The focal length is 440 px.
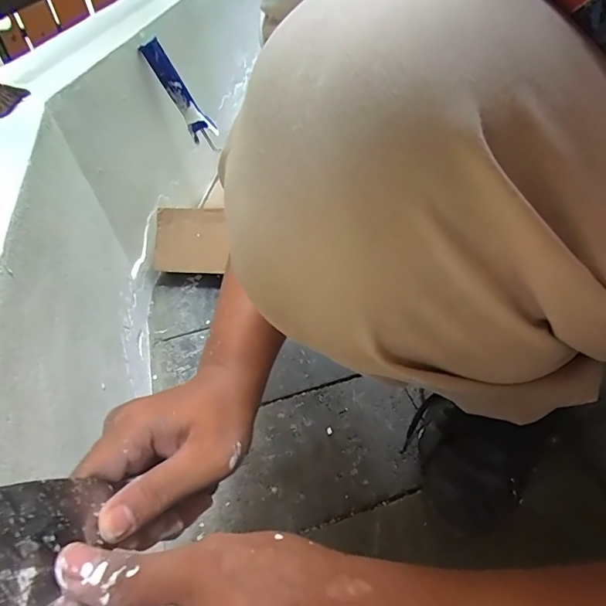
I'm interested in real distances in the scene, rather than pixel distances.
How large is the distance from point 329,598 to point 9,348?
20.8 centimetres

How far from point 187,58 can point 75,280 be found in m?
0.677

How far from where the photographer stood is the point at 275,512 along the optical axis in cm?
44.7

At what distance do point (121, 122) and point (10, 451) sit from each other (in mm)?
503

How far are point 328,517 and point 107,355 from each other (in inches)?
10.71

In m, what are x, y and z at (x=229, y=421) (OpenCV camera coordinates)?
(-0.045, 0.073, 0.271)

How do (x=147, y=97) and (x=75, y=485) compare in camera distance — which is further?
(x=147, y=97)

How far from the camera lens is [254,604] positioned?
6.43 inches

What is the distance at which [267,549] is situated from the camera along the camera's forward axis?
0.181 m

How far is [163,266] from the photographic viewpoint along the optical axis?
26.64 inches

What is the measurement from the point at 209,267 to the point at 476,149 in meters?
0.583

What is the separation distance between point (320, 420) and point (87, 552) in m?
0.355

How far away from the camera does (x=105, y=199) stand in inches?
22.51

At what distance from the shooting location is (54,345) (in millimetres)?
311

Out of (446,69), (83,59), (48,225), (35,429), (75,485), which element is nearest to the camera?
(446,69)

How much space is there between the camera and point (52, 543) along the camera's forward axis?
7.44 inches

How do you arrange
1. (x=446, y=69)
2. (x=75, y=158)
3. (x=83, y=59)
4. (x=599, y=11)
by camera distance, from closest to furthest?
(x=446, y=69), (x=599, y=11), (x=75, y=158), (x=83, y=59)

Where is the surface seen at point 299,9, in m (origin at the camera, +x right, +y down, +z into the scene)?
(-0.001, -0.107, 0.160)

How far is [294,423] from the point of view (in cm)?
52.0

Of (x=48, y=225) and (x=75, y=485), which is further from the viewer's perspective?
(x=48, y=225)

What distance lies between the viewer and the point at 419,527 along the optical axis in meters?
0.426

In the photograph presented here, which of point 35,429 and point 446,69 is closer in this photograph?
point 446,69

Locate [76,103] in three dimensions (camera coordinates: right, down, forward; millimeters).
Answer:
(-253, -223, 491)
